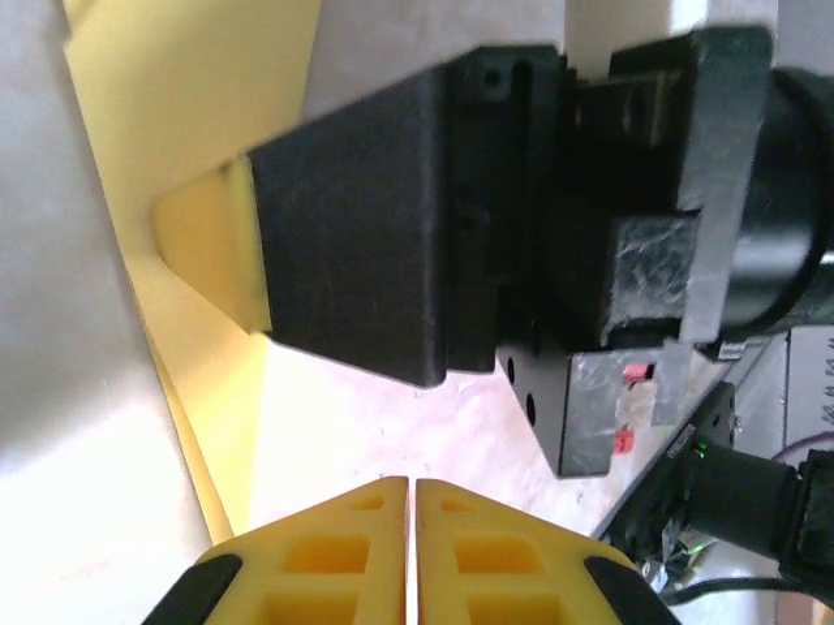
<question>Which gripper-frame move puts the fingers right at the thin yellow paper sheet located at x=186, y=83?
A. right 5 cm, down 7 cm and forward 6 cm B. right 5 cm, up 7 cm and forward 6 cm C. left 5 cm, down 7 cm and forward 6 cm D. left 5 cm, up 7 cm and forward 6 cm</question>
<answer>D</answer>
